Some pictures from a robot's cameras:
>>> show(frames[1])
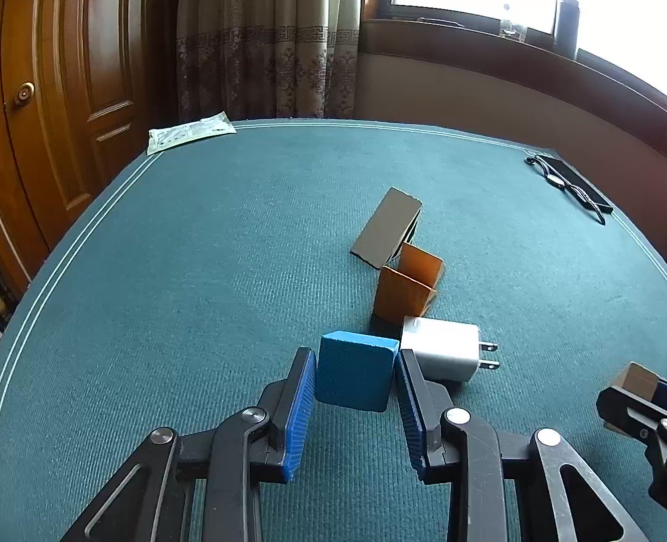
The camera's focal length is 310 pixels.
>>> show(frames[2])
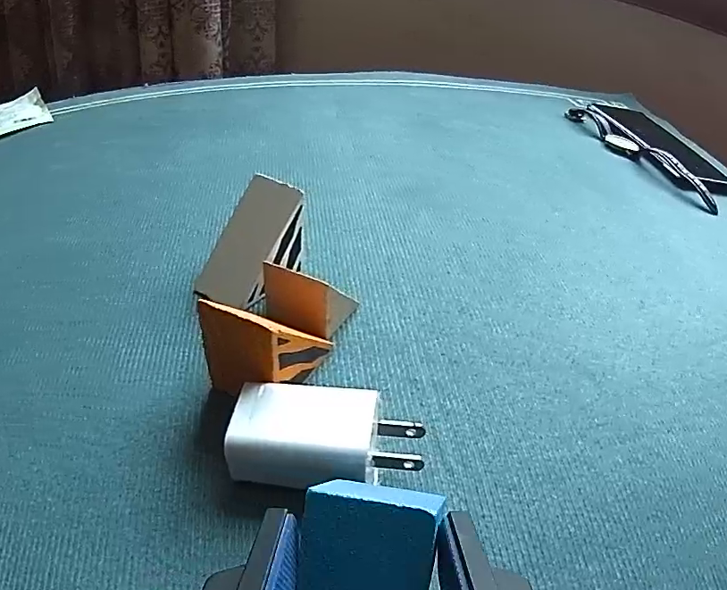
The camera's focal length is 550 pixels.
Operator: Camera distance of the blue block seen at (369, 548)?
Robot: about 0.11 meters
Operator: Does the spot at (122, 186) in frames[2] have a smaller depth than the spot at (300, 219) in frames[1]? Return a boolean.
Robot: false
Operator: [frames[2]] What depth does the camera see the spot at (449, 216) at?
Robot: about 0.30 meters
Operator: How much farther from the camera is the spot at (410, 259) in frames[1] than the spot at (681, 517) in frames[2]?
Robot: 0.05 meters
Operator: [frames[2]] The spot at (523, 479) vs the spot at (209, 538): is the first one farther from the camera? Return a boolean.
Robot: true
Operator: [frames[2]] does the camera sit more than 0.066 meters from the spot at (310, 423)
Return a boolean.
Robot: true
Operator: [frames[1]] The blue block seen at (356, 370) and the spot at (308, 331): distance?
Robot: about 0.07 meters
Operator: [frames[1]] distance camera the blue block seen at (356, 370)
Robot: about 0.11 meters
